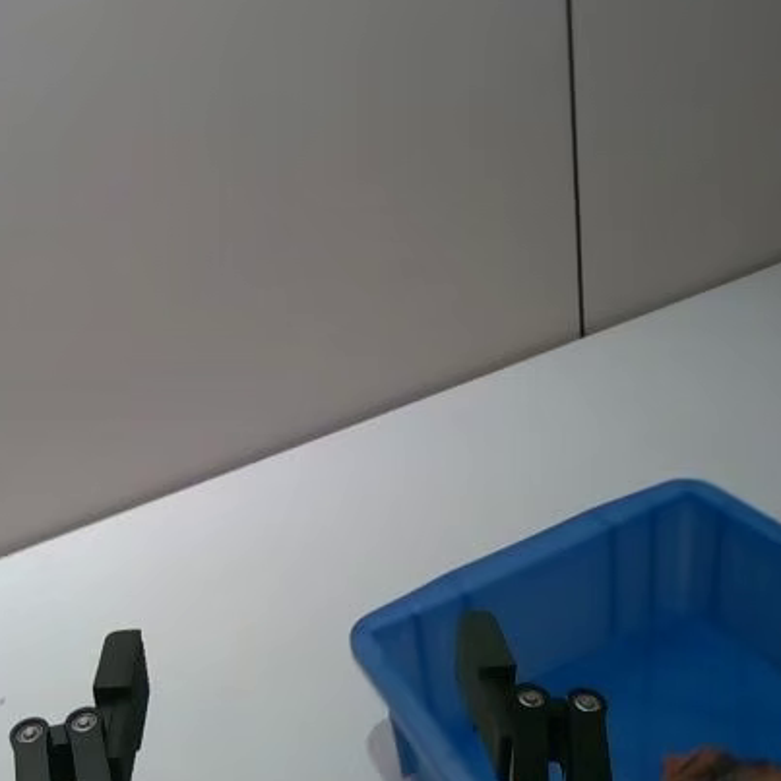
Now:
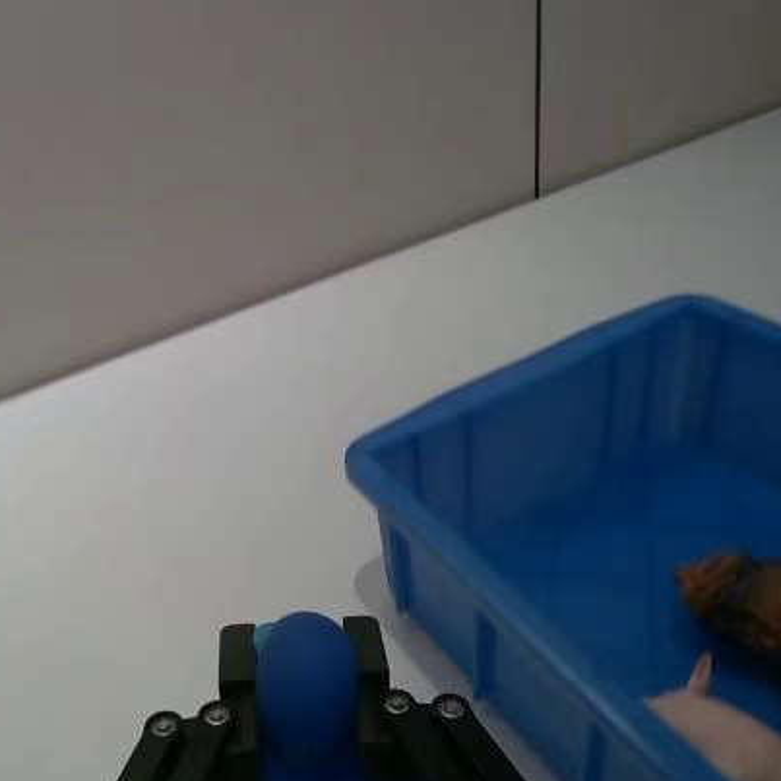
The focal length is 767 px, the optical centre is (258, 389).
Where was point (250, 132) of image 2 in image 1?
[300, 289]
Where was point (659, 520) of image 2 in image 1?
[660, 698]
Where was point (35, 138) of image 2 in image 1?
[106, 301]
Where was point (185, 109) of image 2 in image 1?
[240, 272]
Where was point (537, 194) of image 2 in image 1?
[583, 332]
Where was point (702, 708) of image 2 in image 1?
out of view
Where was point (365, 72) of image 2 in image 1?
[407, 233]
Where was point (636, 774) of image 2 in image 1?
out of view
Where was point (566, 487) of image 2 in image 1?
[572, 657]
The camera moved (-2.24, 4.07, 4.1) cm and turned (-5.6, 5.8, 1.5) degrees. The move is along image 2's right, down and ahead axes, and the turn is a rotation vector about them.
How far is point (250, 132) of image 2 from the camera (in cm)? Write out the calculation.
Match in image 1: (300, 289)
Lens distortion: small
Corrected for the turn = (300, 289) rotated by (5.6, -5.8, -1.5) degrees = (219, 211)
Disparity in y = 211 - 132 = 79 px
Pixels from centre = 211 - 389 = -178 px
Depth = (focal length × move down - pixels from centre × move ahead) / disparity = (767 × 4.07 - (-178) × 4.1) / 79 = (3121.69 - (-729.8)) / 79 = 3851.49 / 79 = 48.8 cm
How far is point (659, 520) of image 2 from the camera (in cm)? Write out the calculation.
Match in image 1: (660, 698)
Lens distortion: small
Corrected for the turn = (660, 698) rotated by (5.6, -5.8, -1.5) degrees = (561, 593)
Disparity in x = 561 - 659 = -98 px
Pixels from centre = 561 - 258 = 303 px
Depth = (focal length × move right - pixels from centre × move ahead) / disparity = (767 × (-2.24) - 303 × 4.1) / (-98) = (-1718.08 - 1242.3) / (-98) = -2960.38 / (-98) = 30.2 cm
